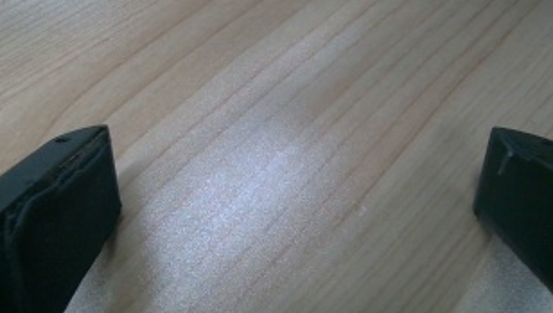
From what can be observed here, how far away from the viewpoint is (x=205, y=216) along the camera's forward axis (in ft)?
0.322

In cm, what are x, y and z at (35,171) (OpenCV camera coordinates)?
(-4.1, 0.3, 6.6)

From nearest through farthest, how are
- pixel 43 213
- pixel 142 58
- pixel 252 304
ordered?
pixel 43 213 → pixel 252 304 → pixel 142 58

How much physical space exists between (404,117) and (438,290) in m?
0.046

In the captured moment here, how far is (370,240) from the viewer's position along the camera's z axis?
0.318ft

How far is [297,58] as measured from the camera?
0.117 metres

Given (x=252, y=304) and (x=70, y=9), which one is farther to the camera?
(x=70, y=9)

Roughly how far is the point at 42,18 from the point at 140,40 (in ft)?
0.109

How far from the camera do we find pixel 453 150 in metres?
0.107

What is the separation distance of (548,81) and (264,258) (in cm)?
9.9

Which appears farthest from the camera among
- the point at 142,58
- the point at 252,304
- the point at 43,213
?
the point at 142,58

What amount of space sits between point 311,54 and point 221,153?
4.1cm

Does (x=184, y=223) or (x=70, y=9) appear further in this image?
(x=70, y=9)

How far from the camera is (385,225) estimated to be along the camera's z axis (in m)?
0.099

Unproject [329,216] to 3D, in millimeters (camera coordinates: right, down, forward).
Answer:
(13, 15, 99)

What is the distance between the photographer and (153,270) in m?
0.093

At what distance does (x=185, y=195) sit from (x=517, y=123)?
0.310ft

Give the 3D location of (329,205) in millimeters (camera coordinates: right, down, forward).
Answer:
(14, 13, 100)

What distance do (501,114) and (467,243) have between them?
1.59 inches

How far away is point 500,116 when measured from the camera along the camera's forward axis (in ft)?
0.364

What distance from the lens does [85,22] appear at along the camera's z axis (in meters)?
0.120

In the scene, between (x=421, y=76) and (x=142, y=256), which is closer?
(x=142, y=256)

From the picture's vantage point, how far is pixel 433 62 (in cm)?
11.8
